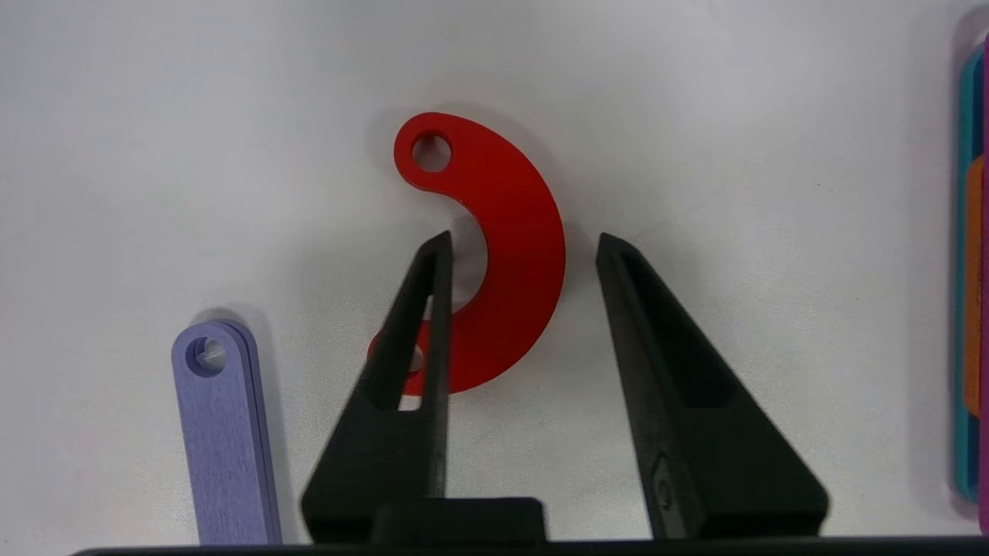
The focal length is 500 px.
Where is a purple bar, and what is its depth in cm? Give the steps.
Position in the image: (224, 441)
Edge pixels: (183, 439), (266, 428)
Size in pixels = √((266 − 183)² + (439 − 428)²) = 84 px
Actual size ≈ 2.0 cm
Distance = focal length × actual size ÷ size in pixels = 500 × 2.0 ÷ 84 = 11.9 cm
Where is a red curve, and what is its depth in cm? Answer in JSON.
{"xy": [501, 262], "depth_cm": 12.2}
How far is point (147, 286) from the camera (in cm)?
13.0
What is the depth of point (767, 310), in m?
0.128
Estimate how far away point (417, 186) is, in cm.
12.1
